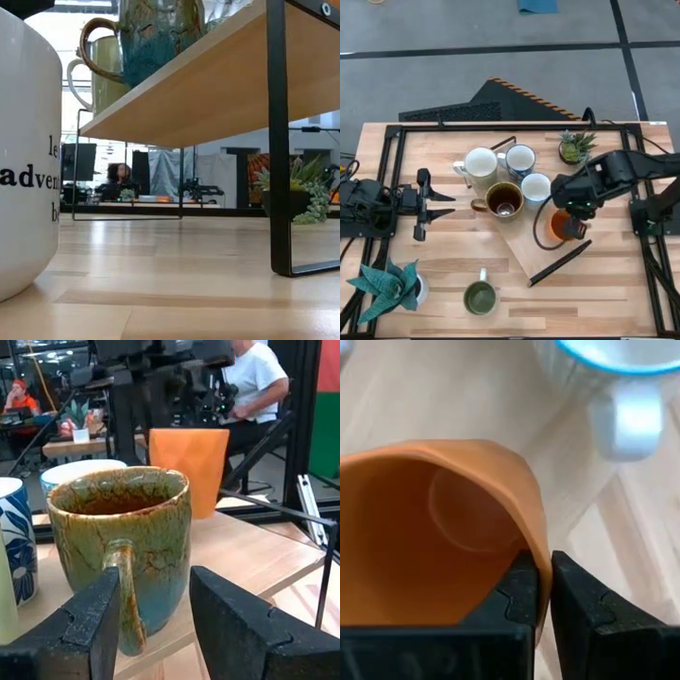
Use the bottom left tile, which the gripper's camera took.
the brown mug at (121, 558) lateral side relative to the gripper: left
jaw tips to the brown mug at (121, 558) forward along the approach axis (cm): 6
